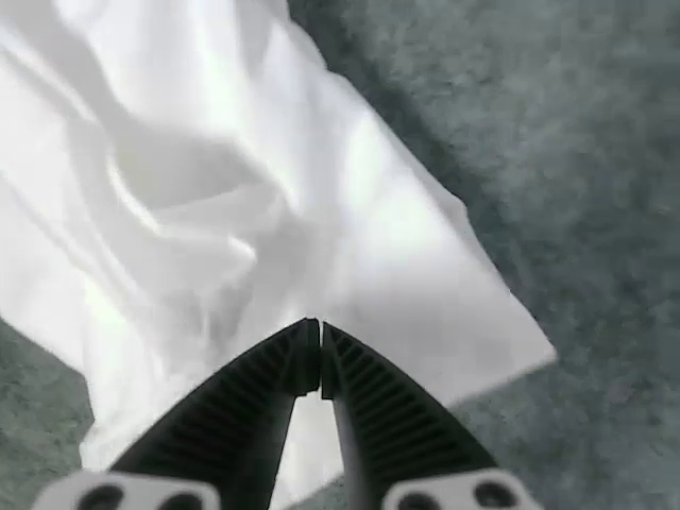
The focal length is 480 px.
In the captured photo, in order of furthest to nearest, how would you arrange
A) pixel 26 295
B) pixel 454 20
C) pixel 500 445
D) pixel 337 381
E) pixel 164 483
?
1. pixel 500 445
2. pixel 26 295
3. pixel 454 20
4. pixel 337 381
5. pixel 164 483

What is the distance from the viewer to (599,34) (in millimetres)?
140

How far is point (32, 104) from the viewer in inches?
5.47

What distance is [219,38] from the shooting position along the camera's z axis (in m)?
0.133

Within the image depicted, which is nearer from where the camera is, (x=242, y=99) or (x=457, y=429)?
(x=457, y=429)

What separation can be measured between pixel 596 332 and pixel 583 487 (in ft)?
0.238

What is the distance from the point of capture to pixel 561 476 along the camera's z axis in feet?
0.639

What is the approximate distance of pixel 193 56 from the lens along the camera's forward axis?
136 millimetres

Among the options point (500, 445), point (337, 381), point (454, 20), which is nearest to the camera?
point (337, 381)

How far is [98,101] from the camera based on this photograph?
0.139m

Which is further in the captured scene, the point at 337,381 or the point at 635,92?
the point at 635,92

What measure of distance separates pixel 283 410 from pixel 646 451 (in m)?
0.164

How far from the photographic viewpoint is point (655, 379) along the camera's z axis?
0.180m

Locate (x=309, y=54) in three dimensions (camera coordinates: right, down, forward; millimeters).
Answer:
(-12, -57, 136)

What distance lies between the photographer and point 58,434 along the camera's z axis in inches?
7.06

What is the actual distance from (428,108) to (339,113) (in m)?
0.027

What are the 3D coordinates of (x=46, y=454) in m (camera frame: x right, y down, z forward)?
(-0.116, 0.076, 0.183)

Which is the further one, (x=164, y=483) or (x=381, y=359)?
(x=381, y=359)

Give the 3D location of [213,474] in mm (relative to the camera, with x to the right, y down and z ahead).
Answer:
(-23, 37, 81)

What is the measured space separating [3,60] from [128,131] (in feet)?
0.126

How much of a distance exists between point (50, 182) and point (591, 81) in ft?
0.544

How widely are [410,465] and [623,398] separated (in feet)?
0.451

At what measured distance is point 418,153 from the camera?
149 mm
